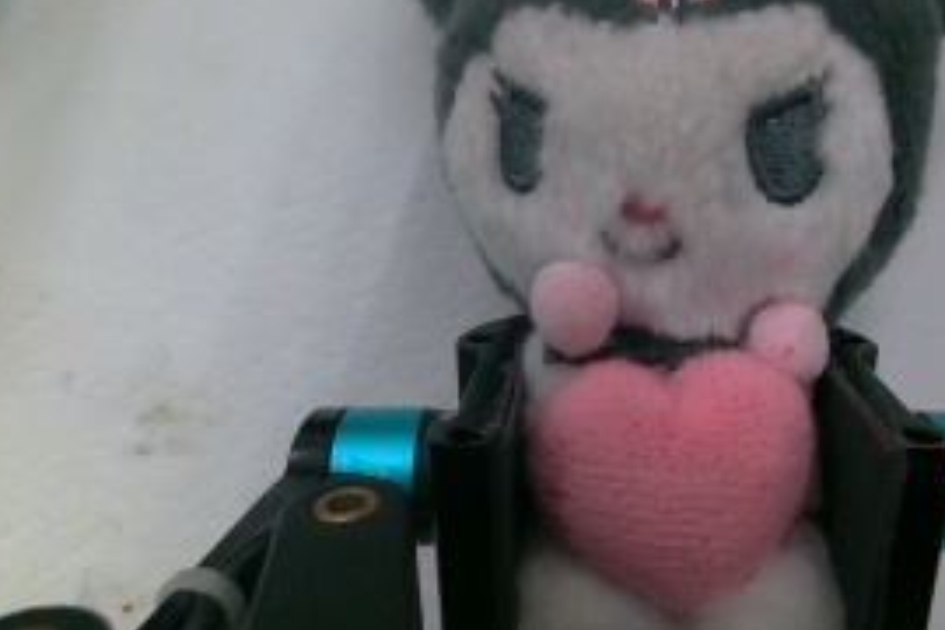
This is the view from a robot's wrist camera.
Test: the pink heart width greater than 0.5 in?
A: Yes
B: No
A
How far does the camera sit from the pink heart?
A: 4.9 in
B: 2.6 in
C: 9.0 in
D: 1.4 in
B
